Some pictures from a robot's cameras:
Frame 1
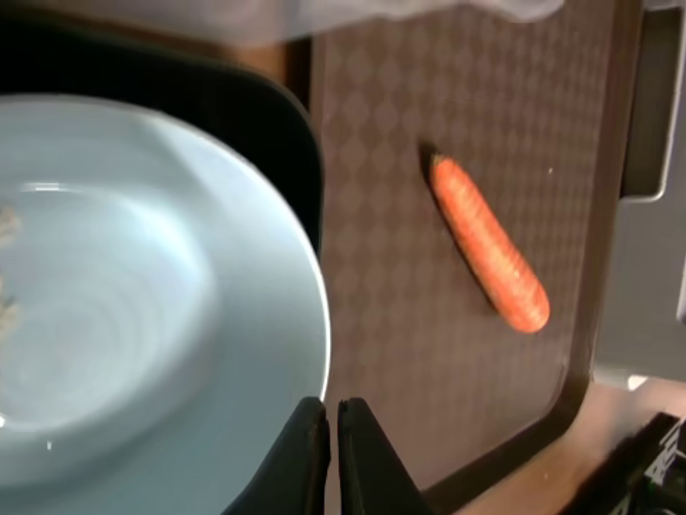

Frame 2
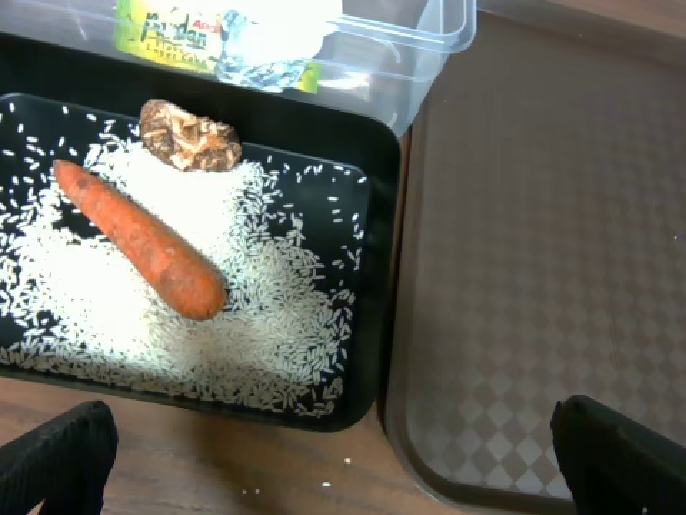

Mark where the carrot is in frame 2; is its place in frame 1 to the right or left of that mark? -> right
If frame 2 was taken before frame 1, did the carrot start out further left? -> yes
